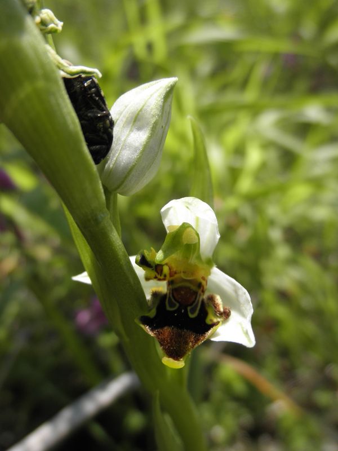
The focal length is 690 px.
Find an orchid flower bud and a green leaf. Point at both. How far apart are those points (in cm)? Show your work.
Orchid flower bud: pixel (137, 136), depth ≈ 8.7 cm
Green leaf: pixel (200, 167), depth ≈ 9.9 cm
Gap in the image plane ≈ 0.9 cm
Depth gap = 9.9 − 8.7 = 1.2 cm
Total distance = √(gap in the image plane² + depth gap²) = √(0.9² + 1.2²) = 1.5 cm
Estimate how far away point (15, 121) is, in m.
0.072
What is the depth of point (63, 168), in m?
0.075
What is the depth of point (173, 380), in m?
0.097
